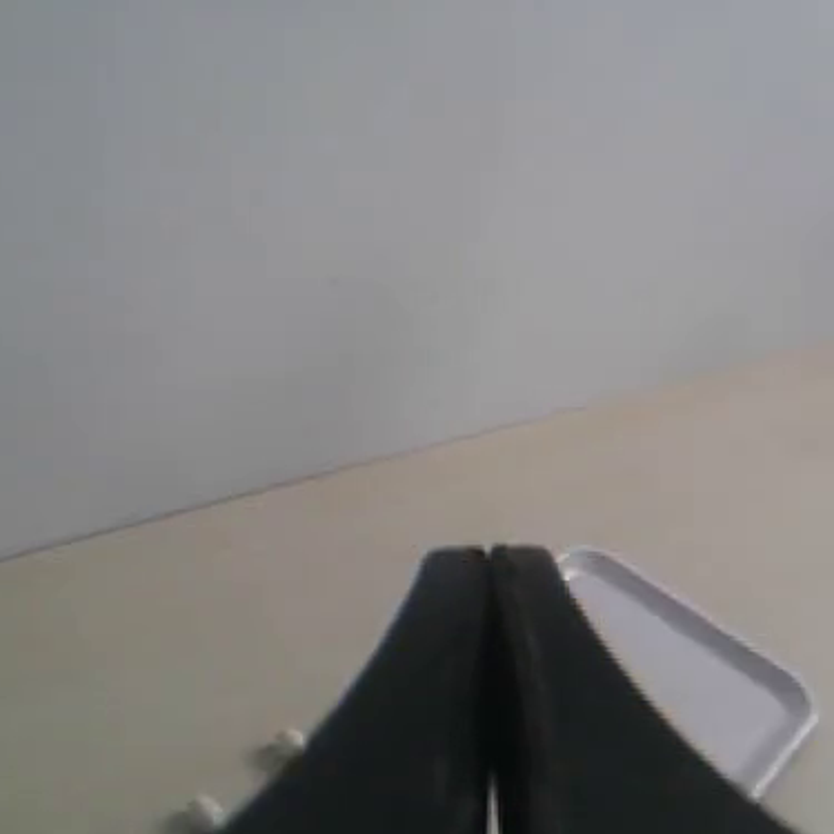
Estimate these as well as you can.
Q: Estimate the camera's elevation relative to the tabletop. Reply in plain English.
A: It's 50.6cm up.
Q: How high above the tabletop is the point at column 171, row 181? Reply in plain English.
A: It's 24.5cm up.
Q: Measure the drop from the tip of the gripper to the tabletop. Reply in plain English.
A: I'd estimate 42.0cm.
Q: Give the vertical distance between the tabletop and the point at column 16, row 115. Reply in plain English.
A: Its height is 29.0cm.
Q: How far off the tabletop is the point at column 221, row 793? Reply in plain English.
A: Its height is 0.0cm.
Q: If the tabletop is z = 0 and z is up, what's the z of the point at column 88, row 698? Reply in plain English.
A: It's 0.0cm up.
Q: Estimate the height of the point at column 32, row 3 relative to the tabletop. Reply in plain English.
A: Its height is 34.7cm.
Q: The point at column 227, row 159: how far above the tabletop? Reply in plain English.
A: Its height is 25.6cm.
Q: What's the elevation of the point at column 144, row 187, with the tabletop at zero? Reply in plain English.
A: Its height is 24.3cm.
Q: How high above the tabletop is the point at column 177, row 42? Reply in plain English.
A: It's 32.6cm up.
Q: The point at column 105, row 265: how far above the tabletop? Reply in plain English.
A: It's 19.6cm up.
